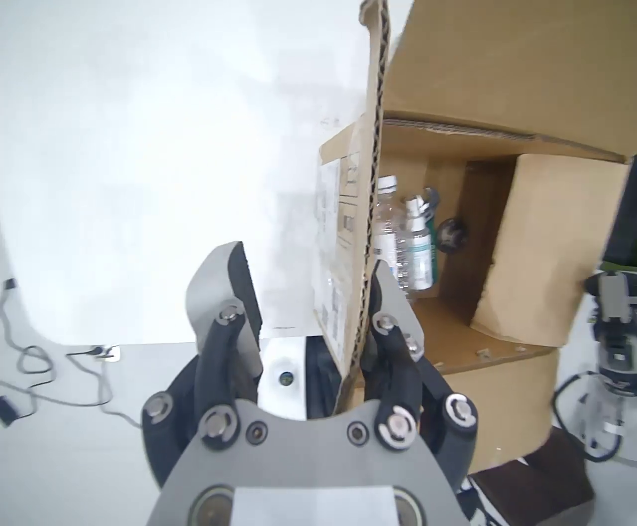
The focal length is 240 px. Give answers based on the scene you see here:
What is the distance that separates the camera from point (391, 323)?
0.299 ft

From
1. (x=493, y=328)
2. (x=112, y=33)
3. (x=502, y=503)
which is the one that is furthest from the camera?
(x=502, y=503)

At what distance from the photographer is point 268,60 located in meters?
0.247

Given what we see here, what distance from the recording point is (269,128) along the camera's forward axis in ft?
0.887

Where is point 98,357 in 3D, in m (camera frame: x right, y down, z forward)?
(-0.960, 0.415, 1.022)

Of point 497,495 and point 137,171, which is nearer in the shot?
point 137,171

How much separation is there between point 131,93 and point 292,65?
179 mm

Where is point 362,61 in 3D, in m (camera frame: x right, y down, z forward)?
(0.059, -0.230, 0.256)

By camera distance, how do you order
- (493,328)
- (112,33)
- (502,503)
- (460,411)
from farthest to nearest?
(502,503)
(493,328)
(112,33)
(460,411)

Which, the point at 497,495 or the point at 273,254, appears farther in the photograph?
the point at 497,495

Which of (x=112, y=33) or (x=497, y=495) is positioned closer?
(x=112, y=33)

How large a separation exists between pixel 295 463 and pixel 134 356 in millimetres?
1325

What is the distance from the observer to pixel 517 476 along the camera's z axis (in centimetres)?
70.5

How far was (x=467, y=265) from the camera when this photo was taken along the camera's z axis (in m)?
0.363

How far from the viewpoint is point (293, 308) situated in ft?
1.156

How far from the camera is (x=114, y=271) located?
305mm

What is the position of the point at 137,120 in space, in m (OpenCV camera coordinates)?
(-0.192, -0.162, 0.252)

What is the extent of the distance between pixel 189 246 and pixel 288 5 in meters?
0.292

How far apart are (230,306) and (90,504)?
2.307 metres

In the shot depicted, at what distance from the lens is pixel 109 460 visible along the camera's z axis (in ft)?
3.983

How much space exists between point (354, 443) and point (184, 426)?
4.9cm

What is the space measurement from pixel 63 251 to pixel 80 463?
175.0 centimetres

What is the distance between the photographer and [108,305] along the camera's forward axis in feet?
1.046
